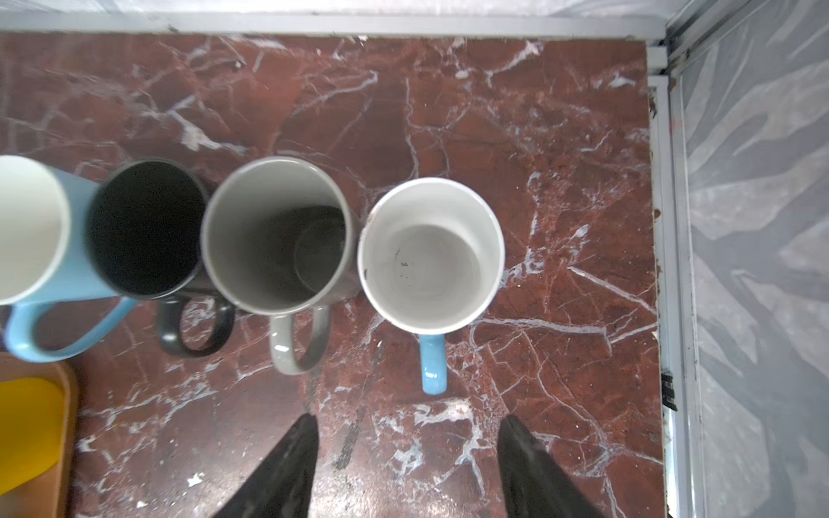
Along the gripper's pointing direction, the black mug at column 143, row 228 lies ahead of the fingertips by 13.4 cm.
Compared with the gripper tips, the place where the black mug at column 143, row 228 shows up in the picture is higher.
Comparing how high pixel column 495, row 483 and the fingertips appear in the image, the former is lower.
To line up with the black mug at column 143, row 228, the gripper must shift left.
